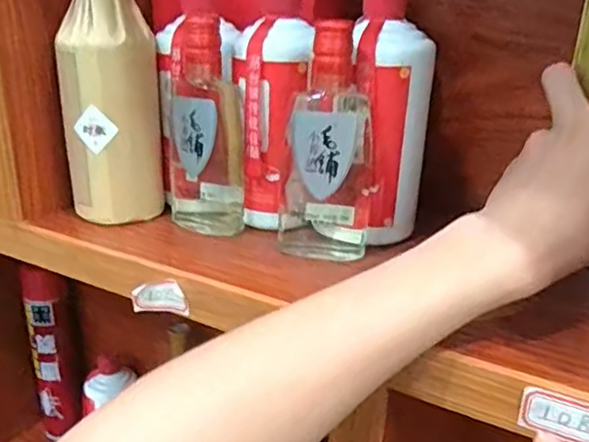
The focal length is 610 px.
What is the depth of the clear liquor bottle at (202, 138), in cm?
47.1
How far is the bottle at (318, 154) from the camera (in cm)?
42.9
